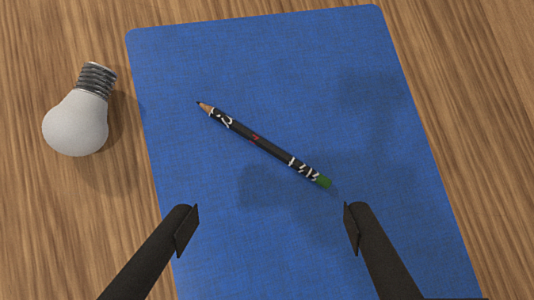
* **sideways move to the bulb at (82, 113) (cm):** 14.4 to the left
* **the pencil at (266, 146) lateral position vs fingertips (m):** 0.011 to the left
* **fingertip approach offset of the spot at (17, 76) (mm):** 124
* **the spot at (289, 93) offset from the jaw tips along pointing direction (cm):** 17.3
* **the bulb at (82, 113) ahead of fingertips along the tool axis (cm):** 8.4
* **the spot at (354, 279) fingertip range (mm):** 170
